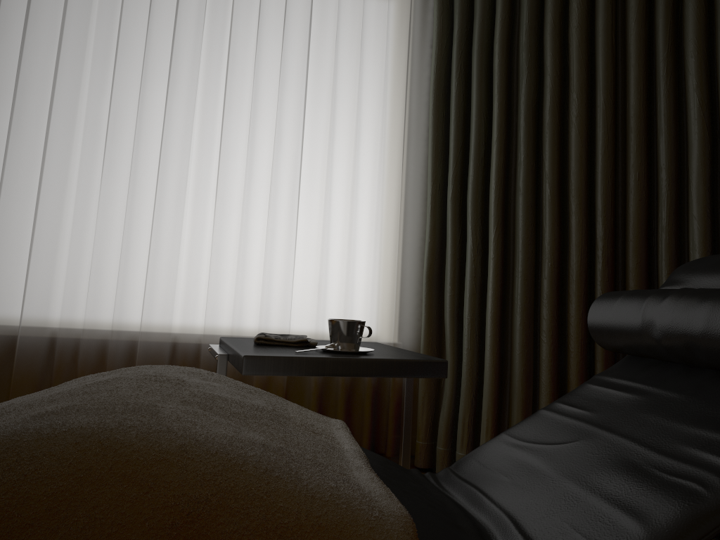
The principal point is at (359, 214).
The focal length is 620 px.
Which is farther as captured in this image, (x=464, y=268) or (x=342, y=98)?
(x=342, y=98)

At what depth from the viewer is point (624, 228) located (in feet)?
7.12

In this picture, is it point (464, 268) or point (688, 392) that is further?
point (464, 268)

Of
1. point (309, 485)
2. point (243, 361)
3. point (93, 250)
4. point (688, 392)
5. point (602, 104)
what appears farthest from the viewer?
point (93, 250)

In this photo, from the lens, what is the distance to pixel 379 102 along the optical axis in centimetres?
266

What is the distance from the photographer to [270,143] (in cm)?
257

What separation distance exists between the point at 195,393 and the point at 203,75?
1.88m

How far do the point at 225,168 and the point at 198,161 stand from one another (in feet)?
0.37

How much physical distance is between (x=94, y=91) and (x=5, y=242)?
0.67m

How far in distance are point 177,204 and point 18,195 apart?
590 millimetres

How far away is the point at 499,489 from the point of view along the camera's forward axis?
1.05 meters

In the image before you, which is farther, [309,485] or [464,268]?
[464,268]

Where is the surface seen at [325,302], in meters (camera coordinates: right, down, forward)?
(-0.14, 0.36, 2.50)

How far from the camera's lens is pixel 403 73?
107 inches

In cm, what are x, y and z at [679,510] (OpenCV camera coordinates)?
(40, 37, 77)

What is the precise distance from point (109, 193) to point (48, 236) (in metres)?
0.27

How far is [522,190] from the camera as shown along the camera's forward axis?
7.48ft

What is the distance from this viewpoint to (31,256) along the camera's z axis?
2.33 meters

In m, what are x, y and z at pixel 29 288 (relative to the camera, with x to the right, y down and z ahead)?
(-1.23, 0.28, 2.31)

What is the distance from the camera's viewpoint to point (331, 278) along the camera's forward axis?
254cm

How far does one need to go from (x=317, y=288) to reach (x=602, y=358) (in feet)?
3.58

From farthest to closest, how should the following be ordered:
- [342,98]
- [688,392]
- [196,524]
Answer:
[342,98], [688,392], [196,524]

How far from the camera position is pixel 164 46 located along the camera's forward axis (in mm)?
2548
